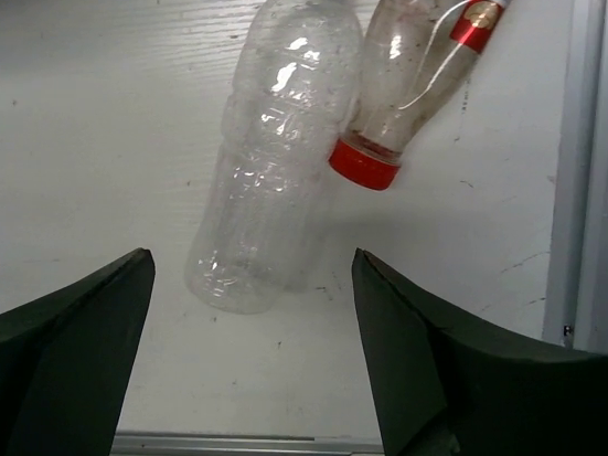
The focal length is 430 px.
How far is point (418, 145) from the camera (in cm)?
26.6
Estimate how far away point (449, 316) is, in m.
0.088
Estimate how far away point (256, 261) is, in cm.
28.8
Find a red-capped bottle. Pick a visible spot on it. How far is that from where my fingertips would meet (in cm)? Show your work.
Where the fingertips would meet: at (252, 259), depth ≈ 14.9 cm
Red-capped bottle: at (414, 72), depth ≈ 21.8 cm
Forward = object depth - fingertip depth = 21.8 - 14.9 = 6.9 cm
Right of the fingertips ≈ 7.9 cm
Down from the fingertips ≈ -8.7 cm
Total distance = sqrt(forward^2 + right^2 + down^2) = sqrt(6.9^2 + 7.9^2 + (-8.7)^2) = 13.6 cm
